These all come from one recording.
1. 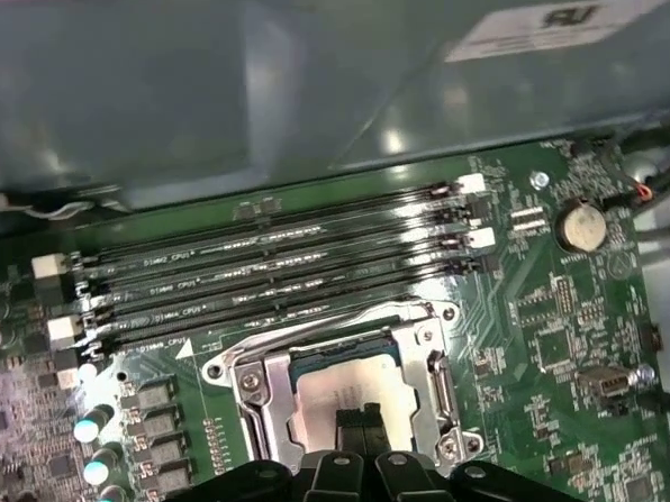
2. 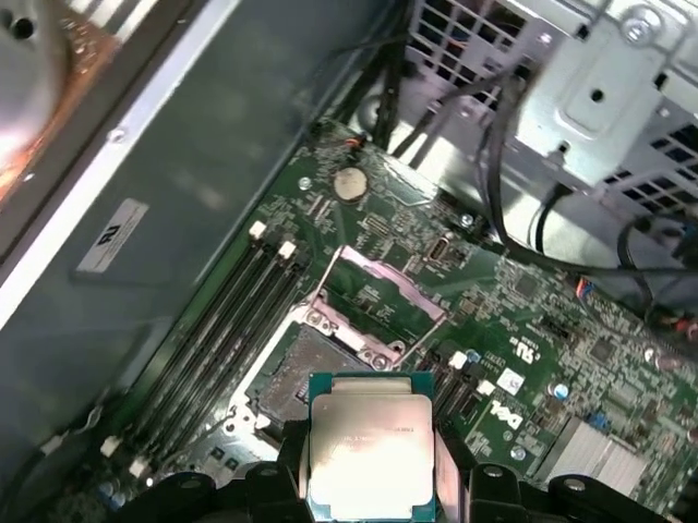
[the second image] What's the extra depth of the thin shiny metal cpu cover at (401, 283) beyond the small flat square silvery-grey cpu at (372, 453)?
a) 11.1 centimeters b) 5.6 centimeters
a
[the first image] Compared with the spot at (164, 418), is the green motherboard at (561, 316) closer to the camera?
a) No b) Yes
a
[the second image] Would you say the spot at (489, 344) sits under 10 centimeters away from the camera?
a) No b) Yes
a
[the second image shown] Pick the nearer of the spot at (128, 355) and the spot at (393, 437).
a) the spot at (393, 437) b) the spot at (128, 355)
a
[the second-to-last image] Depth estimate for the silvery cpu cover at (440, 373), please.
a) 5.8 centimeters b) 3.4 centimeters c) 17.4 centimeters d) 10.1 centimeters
c
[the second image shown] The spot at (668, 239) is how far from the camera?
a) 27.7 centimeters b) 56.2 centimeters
a
